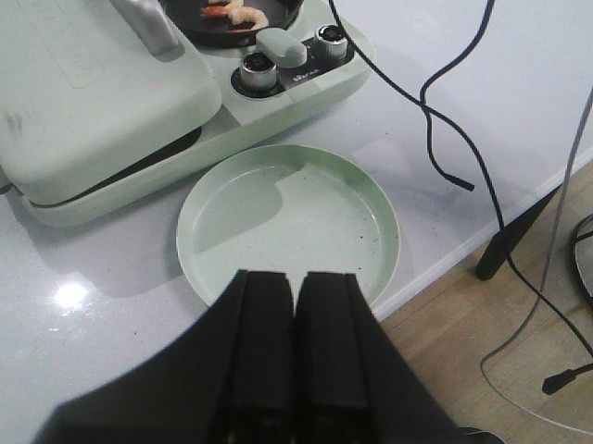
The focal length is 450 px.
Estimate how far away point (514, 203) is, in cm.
43.4
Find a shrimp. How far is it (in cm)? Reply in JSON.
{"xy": [237, 18], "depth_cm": 46.8}
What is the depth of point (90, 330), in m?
0.342
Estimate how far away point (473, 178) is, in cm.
45.0
